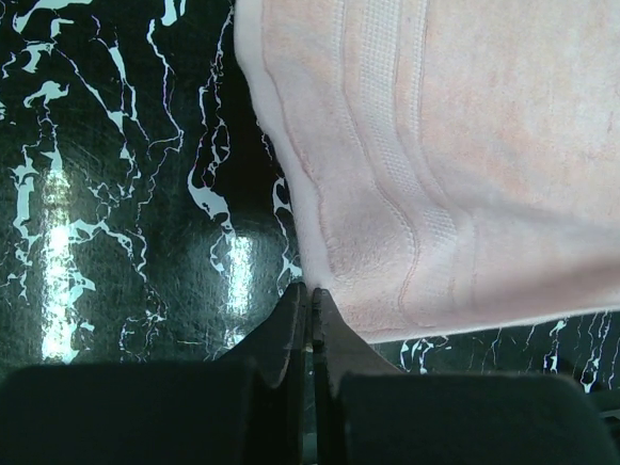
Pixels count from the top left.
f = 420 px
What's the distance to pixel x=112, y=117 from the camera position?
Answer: About 239 millimeters from the camera.
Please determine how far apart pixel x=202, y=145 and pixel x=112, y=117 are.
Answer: Roughly 52 millimeters.
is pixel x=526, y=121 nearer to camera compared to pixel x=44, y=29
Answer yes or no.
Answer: no
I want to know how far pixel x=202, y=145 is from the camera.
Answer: Close to 259 millimeters.
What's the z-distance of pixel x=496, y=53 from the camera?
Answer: Around 274 millimeters.
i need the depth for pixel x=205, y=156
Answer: Somewhere near 260 millimeters.
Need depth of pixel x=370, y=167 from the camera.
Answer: The depth is 268 millimeters.
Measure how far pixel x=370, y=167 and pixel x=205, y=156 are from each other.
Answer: About 105 millimeters apart.
